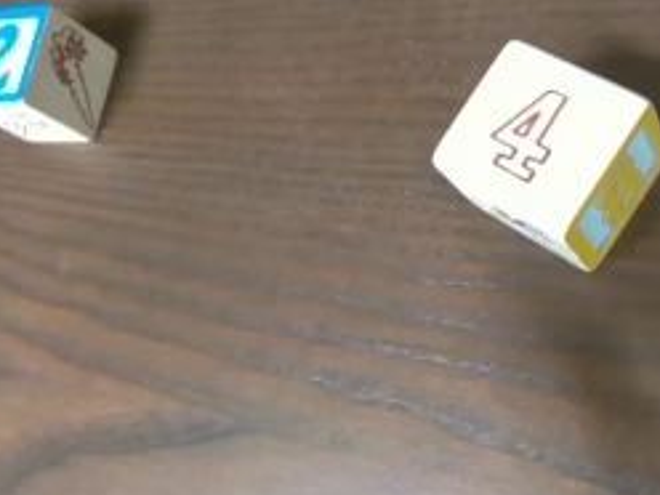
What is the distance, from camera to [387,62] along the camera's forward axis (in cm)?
21.3

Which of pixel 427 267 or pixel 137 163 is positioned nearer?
pixel 427 267

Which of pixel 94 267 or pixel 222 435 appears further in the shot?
pixel 94 267

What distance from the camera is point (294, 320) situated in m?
0.207

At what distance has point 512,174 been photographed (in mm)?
160

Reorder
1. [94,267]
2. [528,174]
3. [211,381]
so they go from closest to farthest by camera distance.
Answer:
1. [528,174]
2. [211,381]
3. [94,267]

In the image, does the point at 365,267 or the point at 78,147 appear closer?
the point at 365,267

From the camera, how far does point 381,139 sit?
209 mm

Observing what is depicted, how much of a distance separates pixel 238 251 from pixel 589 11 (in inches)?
4.00

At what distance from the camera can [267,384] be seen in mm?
206

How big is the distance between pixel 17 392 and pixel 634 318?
0.163m

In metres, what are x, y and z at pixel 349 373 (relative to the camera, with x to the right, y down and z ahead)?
(0.004, 0.028, 0.197)

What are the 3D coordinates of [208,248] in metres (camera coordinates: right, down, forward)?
(-0.031, 0.000, 0.223)

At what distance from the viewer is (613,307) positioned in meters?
0.175

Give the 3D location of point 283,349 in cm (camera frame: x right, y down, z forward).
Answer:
(-1.1, 2.4, 20.6)

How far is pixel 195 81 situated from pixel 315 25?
3.9 cm

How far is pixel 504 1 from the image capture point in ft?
0.666

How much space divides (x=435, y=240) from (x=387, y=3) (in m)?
0.065

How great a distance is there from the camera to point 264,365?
20.7cm

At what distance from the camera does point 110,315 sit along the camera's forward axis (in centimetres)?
23.2

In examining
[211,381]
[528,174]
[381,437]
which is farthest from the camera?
[211,381]

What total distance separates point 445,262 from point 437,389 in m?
0.028
